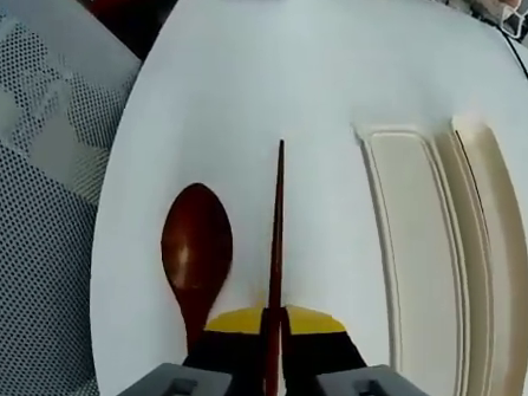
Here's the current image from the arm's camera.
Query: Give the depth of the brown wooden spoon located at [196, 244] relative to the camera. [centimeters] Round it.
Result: Approximately 12 cm.
